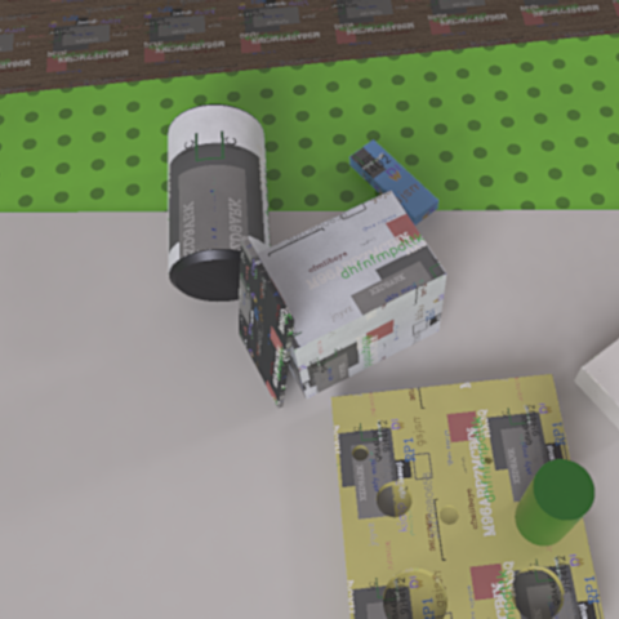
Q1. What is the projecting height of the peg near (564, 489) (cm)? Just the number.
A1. 7

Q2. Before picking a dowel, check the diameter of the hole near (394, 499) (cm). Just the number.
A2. 2

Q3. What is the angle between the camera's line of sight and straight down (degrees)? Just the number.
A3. 27

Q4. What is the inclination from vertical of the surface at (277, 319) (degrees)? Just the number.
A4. 11

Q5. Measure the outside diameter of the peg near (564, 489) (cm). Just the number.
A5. 3

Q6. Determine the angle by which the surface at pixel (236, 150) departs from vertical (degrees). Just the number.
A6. 58

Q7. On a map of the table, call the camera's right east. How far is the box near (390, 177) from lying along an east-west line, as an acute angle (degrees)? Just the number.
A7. 51

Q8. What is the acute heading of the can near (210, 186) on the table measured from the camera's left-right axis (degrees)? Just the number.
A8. 86

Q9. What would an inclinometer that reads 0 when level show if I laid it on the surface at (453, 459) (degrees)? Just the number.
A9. 0

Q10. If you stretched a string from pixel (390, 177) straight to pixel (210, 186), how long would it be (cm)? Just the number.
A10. 13

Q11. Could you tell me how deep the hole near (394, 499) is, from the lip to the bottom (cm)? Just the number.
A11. 1

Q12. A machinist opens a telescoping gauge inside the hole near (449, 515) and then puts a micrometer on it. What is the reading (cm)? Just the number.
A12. 1

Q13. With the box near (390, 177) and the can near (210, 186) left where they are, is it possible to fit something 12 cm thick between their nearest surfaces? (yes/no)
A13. no

